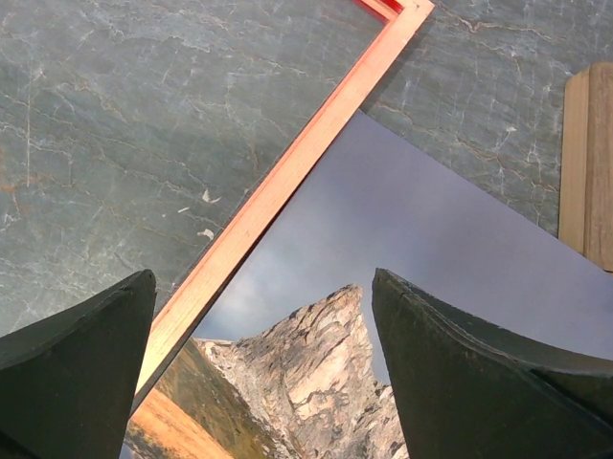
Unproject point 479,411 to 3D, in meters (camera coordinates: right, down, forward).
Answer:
(0.031, 0.033, 0.078)

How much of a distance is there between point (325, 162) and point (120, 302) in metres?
0.183

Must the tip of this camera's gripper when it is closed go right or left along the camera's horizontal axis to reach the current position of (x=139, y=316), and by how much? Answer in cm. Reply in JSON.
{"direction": "left", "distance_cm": 3.7}

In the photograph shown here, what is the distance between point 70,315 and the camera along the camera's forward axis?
3.71 inches

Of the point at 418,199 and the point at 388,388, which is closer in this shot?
the point at 388,388

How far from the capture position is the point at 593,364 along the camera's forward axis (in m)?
0.069

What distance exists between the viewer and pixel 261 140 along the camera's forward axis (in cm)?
28.1

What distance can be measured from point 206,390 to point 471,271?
180 millimetres

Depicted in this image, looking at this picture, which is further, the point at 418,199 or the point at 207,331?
the point at 418,199

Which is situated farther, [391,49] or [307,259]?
[391,49]

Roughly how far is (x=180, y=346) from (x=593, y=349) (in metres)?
0.251

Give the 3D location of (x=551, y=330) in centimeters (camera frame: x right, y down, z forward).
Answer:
(14.8, 6.2, 26.6)

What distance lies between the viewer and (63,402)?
3.09 inches

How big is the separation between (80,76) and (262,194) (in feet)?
0.498

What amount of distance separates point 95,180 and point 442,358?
9.60 inches

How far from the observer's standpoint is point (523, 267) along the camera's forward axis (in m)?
0.276

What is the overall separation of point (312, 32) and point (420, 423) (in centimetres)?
27.1

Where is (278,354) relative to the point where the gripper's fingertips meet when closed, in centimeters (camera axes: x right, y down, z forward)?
(-0.1, 5.8, 10.0)

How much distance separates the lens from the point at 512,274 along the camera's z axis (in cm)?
27.3

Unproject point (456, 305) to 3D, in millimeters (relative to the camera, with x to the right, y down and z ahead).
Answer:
(91, 47, 264)

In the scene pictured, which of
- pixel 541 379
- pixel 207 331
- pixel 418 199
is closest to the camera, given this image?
pixel 541 379

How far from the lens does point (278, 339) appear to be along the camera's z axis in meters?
0.250

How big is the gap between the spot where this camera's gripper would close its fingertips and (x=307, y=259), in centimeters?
11.2

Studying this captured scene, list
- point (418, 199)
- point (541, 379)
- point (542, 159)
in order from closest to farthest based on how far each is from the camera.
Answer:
1. point (541, 379)
2. point (418, 199)
3. point (542, 159)

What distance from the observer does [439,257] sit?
26.9 centimetres

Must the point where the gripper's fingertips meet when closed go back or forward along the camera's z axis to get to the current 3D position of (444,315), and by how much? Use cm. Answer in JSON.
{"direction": "back", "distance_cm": 4.7}

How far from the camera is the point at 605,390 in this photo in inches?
2.01
